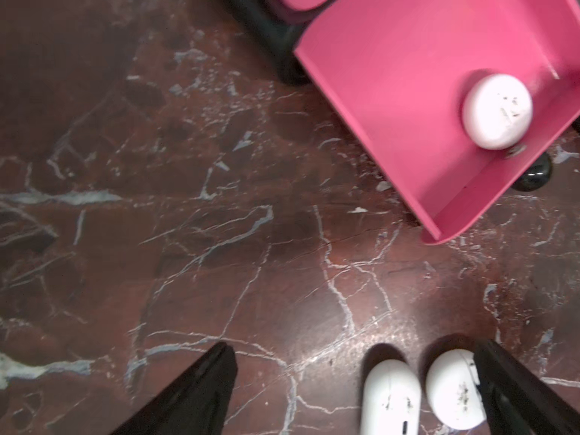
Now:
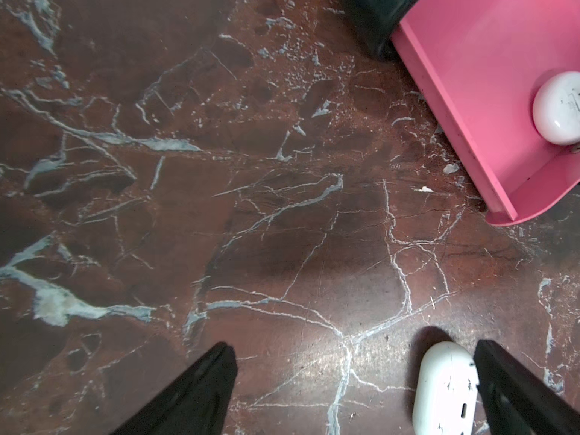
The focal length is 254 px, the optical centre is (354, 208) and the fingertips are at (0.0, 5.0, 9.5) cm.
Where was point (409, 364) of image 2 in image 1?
[355, 384]
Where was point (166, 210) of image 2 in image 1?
[92, 264]
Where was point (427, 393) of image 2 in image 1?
[369, 414]
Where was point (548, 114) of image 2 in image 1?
[477, 120]
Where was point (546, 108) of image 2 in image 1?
[474, 114]
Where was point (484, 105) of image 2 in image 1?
[410, 117]
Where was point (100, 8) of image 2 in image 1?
out of view
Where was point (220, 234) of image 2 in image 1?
[151, 281]
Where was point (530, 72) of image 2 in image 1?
[459, 75]
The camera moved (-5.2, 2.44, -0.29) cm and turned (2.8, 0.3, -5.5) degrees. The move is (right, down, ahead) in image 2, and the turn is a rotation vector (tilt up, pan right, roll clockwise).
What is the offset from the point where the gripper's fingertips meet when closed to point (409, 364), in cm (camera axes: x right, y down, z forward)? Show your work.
In image 1: (355, 384)
Lens distortion: small
Without the rotation = (355, 384) rotated by (-2.8, -0.3, 5.5) degrees = (336, 402)
Shift in x = 336 - 409 = -73 px
Pixels from centre = 336 - 354 = -18 px
Depth = (focal length · move right - pixels from centre · move ahead) / shift = (254 · (-5.2) - (-18) · (-0.29)) / (-73) = (-1320.8 - 5.22) / (-73) = -1326.02 / (-73) = 18.2 cm
Right of the camera ≈ 3.9 cm
Down from the camera ≈ 10.5 cm
From the fingertips = (right, down, depth) - fingertips = (3.9, 10.5, 18.2) - (0.0, 5.0, 9.5) = (3.9, 5.5, 8.7) cm
Would the fingertips close on that exact spot? no
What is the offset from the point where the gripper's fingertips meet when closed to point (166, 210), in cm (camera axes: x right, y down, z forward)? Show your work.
In image 1: (92, 264)
Lens distortion: small
Without the rotation = (92, 264) rotated by (-2.8, -0.3, 5.5) degrees = (82, 252)
Shift in x = 82 - 166 = -84 px
Pixels from centre = 82 - 354 = -272 px
Depth = (focal length · move right - pixels from centre · move ahead) / shift = (254 · (-5.2) - (-272) · (-0.29)) / (-84) = (-1320.8 - 78.88) / (-84) = -1399.68 / (-84) = 16.7 cm
Right of the camera = (x - centre x) · depth / focal length = (166 - 354) · 16.7 / 254 = -12.4 cm
Down from the camera = (y - centre y) · depth / focal length = (210 - 208) · 16.7 / 254 = 0.1 cm
From the fingertips = (right, down, depth) - fingertips = (-12.4, 0.1, 16.7) - (0.0, 5.0, 9.5) = (-12.4, -4.9, 7.2) cm
Would the fingertips close on that exact spot? no
